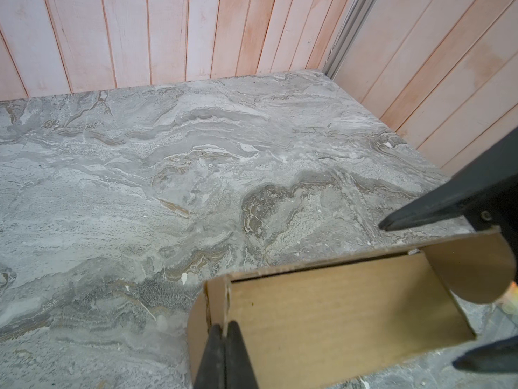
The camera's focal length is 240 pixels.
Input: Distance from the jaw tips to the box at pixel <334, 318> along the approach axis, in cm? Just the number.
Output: 2.2
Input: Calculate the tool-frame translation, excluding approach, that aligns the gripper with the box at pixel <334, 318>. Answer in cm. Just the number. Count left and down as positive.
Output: [-5.8, 2.0]
